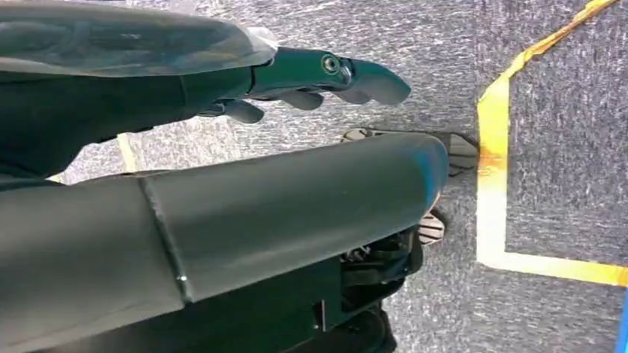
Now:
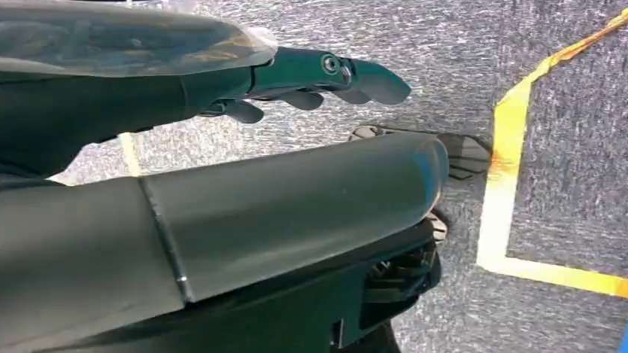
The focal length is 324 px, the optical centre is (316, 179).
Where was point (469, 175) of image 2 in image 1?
[459, 172]
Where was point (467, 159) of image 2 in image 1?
[456, 156]
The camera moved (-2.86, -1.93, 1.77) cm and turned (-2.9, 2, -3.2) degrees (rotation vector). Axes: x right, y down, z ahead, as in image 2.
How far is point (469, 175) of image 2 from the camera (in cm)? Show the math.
In image 1: (459, 172)
Lens distortion: small
Corrected for the turn = (459, 172) rotated by (2.9, -2, 3.2) degrees = (447, 163)
Parallax in x = 447 - 469 = -22 px
Pixels from centre = 447 - 316 = 131 px
Depth = (focal length * move right - pixels from centre * move ahead) / parallax = (324 * (-2.86) - 131 * 1.77) / (-22) = (-926.64 - 231.87) / (-22) = -1158.51 / (-22) = 52.7 cm
